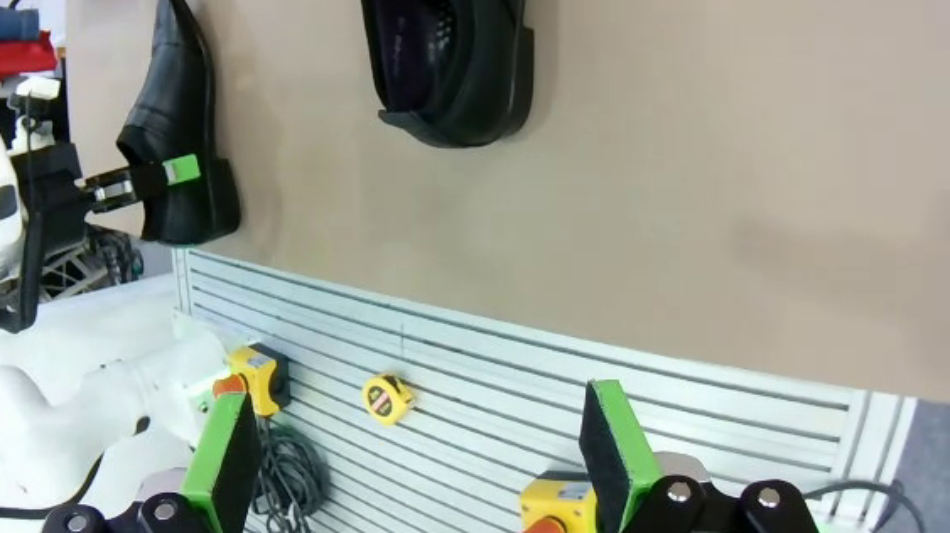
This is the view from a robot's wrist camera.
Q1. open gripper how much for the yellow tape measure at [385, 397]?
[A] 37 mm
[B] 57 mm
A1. B

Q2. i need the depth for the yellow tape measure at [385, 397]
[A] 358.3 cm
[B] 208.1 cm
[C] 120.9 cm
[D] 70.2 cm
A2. D

